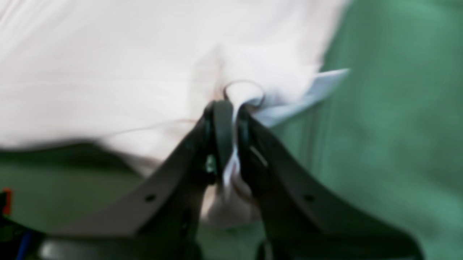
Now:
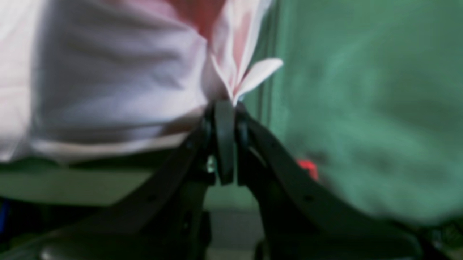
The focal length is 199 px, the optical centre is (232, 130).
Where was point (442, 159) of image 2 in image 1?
out of view
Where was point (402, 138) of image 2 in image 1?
[451, 206]
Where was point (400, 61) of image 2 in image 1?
[442, 128]
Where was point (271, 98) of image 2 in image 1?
[312, 155]
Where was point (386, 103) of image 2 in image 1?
[431, 168]
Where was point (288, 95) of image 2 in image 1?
[329, 153]
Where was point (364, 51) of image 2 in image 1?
[405, 117]
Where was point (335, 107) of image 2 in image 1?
[378, 168]
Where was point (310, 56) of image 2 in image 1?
[351, 117]
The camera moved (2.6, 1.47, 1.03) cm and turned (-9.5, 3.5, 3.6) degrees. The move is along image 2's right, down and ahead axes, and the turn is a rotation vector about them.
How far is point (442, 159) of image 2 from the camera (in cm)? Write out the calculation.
In image 1: out of view, so can't triangulate
Depth ≈ 14.2 cm
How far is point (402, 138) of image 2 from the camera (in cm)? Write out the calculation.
In image 1: (451, 206)
Lens distortion: too large to triangulate
Depth ≈ 14.6 cm
